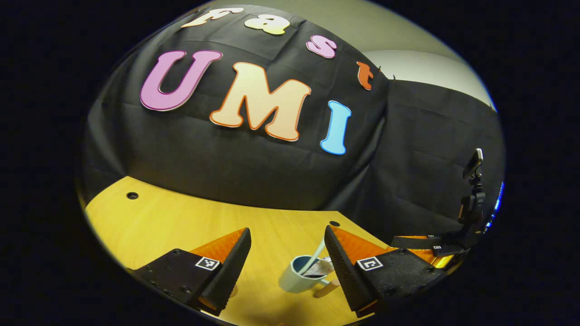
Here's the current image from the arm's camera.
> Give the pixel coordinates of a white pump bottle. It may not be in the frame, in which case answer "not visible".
not visible
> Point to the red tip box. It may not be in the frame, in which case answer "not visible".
not visible
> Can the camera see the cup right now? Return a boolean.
true
